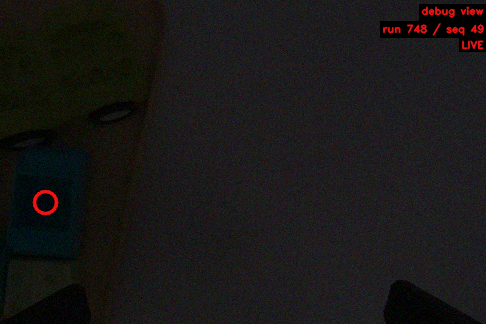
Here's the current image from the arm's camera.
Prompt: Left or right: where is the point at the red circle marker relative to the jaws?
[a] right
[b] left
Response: [b] left

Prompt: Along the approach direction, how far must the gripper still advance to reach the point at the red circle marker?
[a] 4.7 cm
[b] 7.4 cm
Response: [b] 7.4 cm

